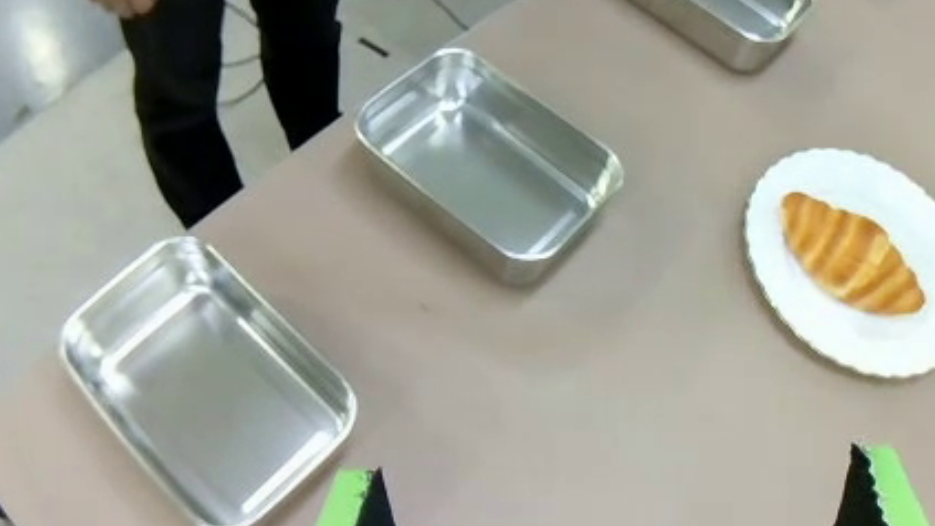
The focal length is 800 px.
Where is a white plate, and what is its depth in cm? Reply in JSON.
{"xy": [823, 332], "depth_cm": 60.5}
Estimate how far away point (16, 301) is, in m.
1.409
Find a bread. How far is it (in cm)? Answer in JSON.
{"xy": [849, 253], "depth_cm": 62.2}
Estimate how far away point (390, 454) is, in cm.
51.0
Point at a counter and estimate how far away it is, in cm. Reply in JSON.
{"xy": [602, 387], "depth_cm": 56.3}
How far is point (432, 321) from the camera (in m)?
0.563
